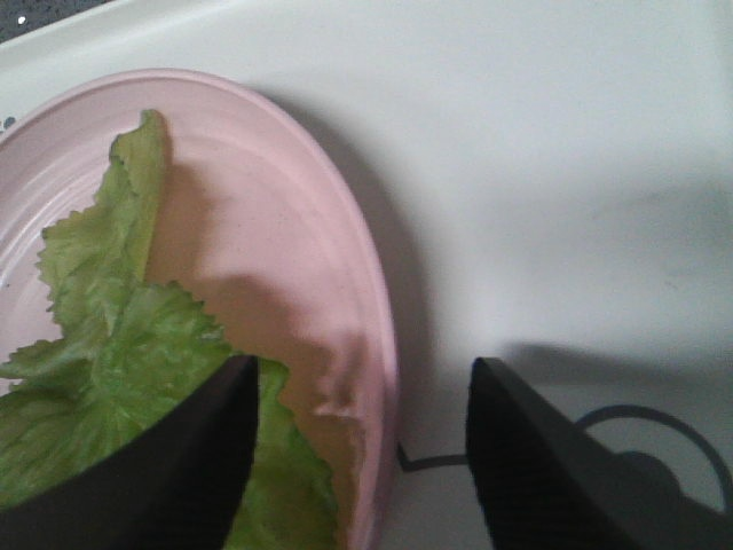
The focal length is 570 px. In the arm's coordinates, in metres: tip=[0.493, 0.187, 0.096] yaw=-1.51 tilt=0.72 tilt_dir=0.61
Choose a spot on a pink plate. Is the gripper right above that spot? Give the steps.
Pink plate: at (263, 234)
Going straight down, the gripper lands at: (377, 397)
Gap right in the image ≈ -0.044 m
Gap up in the image ≈ 0.046 m
Image right, in the arm's axes = (cos(yaw), sin(yaw)) = (cos(-1.51), sin(-1.51)) = (0.061, -0.998)
Image up, in the arm's axes = (-sin(yaw), cos(yaw)) = (0.998, 0.061)
Move = gap right × image right + gap up × image up = -0.044 × (0.061, -0.998) + 0.046 × (0.998, 0.061) = (0.043, 0.047) m
Goal = tip + move = (0.493, 0.187) + (0.043, 0.047) = (0.536, 0.234) m
Length of the move = √(0.043² + 0.047²) = 0.064 m
Lined up (within 0.02 m)? 0.064 ≥ 0.02, so no
